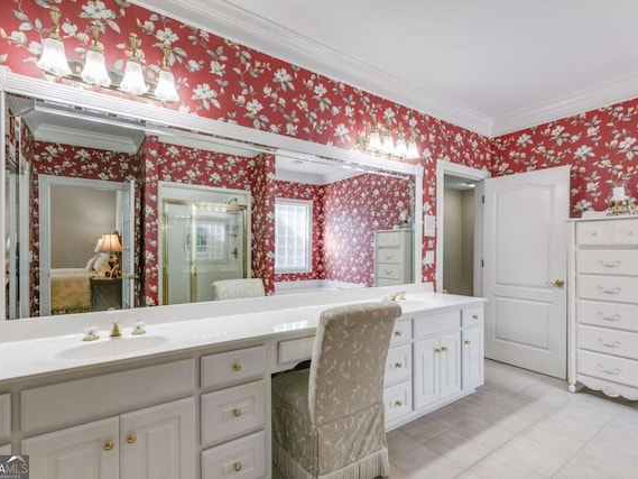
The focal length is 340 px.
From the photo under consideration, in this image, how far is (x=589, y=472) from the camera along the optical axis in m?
1.80

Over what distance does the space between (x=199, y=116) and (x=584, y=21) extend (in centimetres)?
241

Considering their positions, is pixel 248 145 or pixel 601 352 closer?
pixel 248 145

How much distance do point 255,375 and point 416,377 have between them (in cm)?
125

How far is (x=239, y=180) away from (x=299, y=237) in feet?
1.94

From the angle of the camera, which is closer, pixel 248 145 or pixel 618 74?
pixel 248 145

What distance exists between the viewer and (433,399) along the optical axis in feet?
7.89

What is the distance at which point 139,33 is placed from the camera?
1.78 metres

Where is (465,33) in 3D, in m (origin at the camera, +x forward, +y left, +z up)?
(2.17, -0.95, 1.33)

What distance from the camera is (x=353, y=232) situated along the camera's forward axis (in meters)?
2.71

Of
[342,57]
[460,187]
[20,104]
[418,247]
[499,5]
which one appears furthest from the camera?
[460,187]

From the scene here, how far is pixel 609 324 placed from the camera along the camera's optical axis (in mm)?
2625

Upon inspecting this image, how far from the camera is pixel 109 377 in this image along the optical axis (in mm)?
1213

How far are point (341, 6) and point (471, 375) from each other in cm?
276

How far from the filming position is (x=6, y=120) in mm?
1472

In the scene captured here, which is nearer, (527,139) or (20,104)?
(20,104)

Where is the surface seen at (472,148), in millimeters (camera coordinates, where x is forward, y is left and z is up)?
(3653, -1664, 985)

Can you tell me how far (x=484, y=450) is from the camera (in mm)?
2005

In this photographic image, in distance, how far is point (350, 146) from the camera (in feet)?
8.72

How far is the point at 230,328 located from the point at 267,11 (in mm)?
1802

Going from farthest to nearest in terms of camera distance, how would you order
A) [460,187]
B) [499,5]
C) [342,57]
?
1. [460,187]
2. [342,57]
3. [499,5]

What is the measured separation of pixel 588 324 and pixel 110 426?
130 inches

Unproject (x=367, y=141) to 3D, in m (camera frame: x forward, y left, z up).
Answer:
(2.74, -0.39, 0.80)
